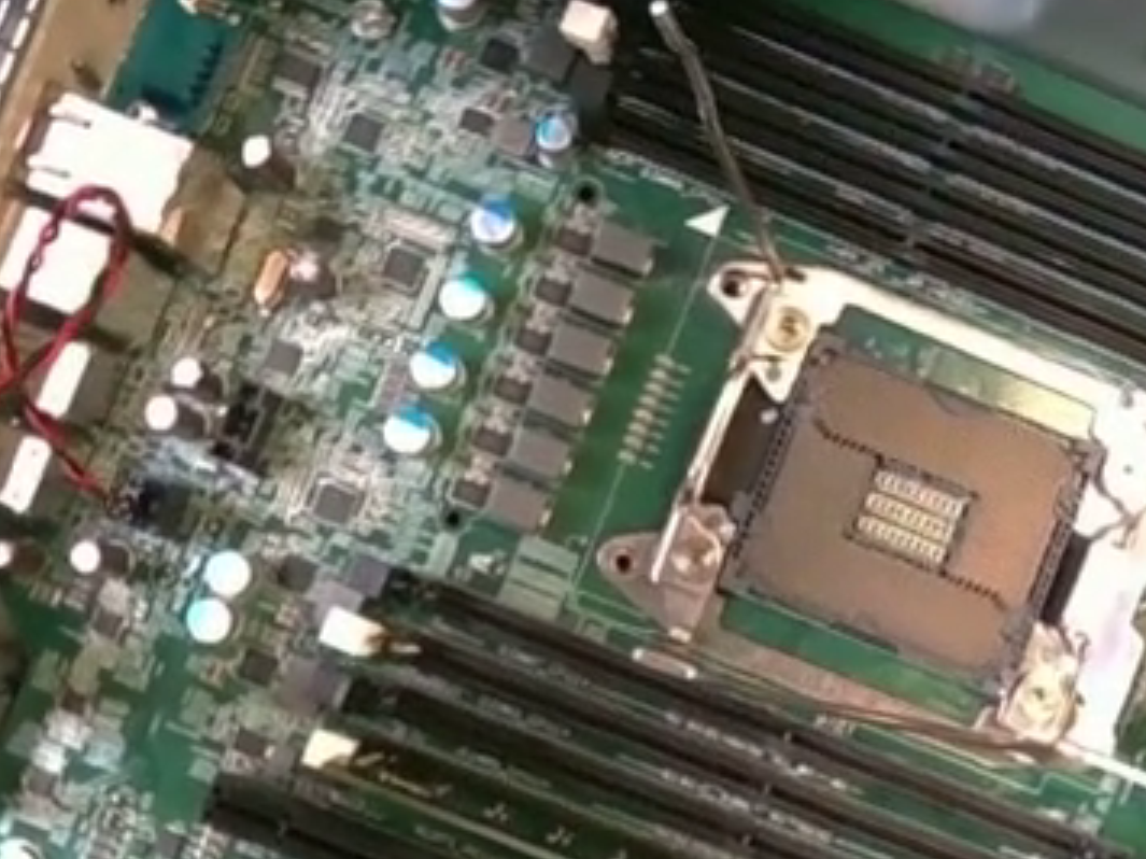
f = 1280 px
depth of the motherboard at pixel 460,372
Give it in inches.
9.3in

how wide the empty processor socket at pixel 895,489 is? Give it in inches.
2.4in

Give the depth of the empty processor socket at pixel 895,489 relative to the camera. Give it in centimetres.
24.1cm

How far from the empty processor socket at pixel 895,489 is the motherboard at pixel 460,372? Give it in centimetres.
8.4cm

